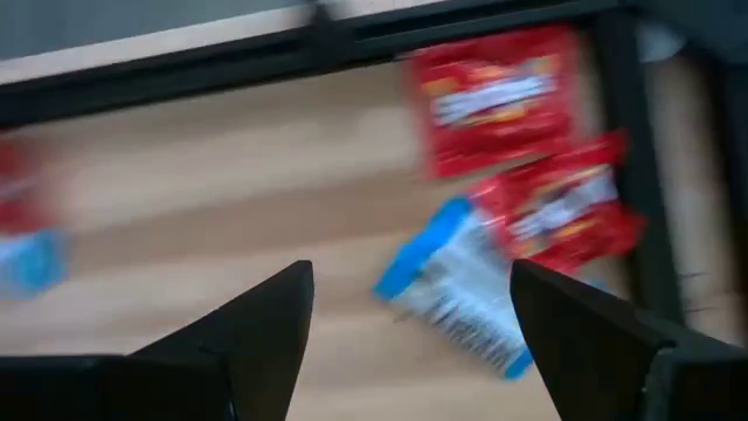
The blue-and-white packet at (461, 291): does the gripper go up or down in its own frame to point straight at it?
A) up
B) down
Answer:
B
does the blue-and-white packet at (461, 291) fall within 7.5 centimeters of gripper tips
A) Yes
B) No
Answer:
B
